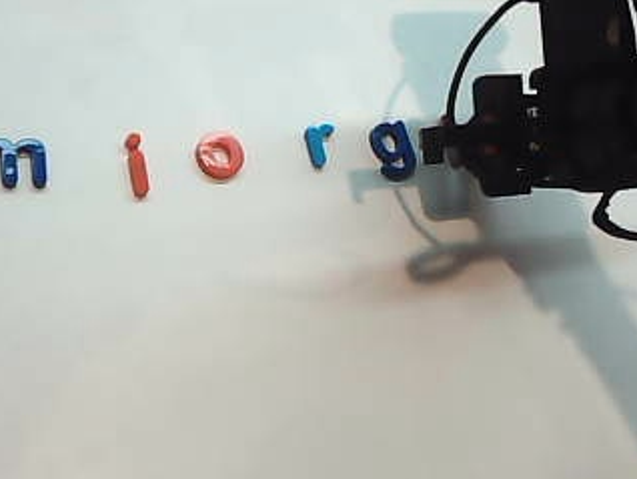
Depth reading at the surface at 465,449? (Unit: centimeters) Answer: ~47.3 centimeters
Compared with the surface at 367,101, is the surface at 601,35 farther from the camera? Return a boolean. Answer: False
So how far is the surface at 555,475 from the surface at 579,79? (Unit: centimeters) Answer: ~21.3 centimeters
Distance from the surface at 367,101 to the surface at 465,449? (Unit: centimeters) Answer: ~20.2 centimeters
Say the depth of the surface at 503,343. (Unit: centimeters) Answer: ~50.4 centimeters
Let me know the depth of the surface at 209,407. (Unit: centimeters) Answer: ~43.3 centimeters
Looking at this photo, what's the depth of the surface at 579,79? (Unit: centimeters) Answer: ~41.5 centimeters
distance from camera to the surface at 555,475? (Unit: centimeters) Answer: ~48.8 centimeters
